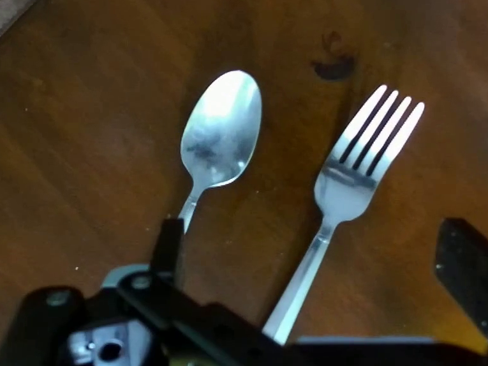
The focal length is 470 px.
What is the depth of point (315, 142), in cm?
22.3
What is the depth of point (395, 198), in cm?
22.3
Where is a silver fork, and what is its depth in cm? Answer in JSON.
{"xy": [347, 181], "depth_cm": 21.9}
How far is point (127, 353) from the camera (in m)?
0.116
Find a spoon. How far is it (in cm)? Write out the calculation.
Pixel: (219, 136)
Edges: (181, 140), (248, 162)
Apparent size = sqrt((248 - 181)^2 + (162 - 140)^2) = 71 px
Actual size: about 3.3 cm
Distance from the camera = focal length * actual size / apparent size = 470 * 3.3 / 71 = 21.8 cm
